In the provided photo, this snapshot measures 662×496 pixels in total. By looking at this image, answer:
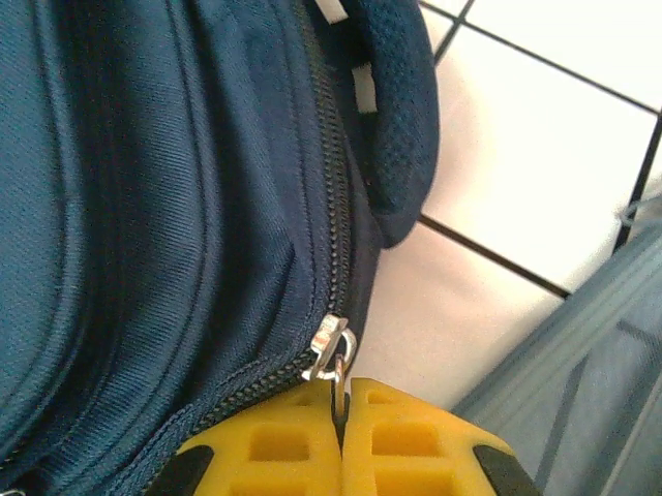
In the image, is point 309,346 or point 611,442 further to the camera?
point 611,442

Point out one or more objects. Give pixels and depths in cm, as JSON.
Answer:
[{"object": "backpack", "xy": [155, 208], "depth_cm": 9.4}]

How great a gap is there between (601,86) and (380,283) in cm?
13.9

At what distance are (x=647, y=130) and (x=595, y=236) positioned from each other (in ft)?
0.197

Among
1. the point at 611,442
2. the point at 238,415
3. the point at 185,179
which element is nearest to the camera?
the point at 238,415

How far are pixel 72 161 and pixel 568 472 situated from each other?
163 mm

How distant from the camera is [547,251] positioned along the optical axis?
0.155 meters

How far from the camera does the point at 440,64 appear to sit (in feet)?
0.590

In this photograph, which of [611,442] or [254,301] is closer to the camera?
[254,301]

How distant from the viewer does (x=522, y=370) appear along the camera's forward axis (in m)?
0.135

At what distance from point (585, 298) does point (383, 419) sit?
11.1cm

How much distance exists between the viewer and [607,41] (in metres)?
0.190

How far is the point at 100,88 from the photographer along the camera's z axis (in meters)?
0.096

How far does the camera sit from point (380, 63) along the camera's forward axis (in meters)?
0.124

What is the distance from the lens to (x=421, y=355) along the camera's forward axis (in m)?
0.140

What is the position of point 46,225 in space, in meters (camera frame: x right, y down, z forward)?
(-0.055, -0.005, 0.077)

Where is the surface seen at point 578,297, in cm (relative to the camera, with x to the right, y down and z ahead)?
(9.0, 1.6, 14.7)

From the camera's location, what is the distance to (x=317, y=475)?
5.6 centimetres
